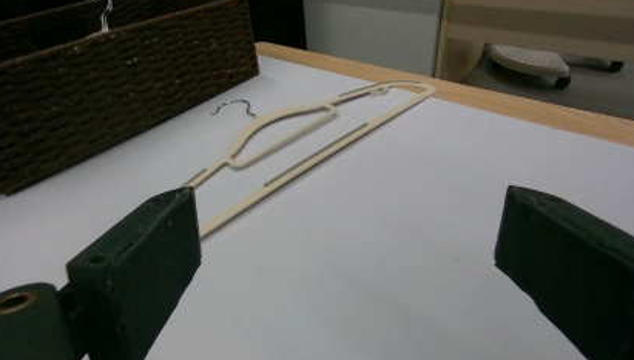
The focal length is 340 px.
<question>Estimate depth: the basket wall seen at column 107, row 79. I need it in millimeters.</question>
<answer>385 mm</answer>
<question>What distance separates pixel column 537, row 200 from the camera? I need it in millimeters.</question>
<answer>83 mm</answer>
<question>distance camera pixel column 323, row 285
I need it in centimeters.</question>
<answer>24.4 cm</answer>
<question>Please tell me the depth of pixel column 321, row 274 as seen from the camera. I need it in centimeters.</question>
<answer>25.1 cm</answer>
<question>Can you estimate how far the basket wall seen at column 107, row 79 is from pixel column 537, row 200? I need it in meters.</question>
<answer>0.442 m</answer>
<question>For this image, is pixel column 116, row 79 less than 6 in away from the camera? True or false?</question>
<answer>False</answer>
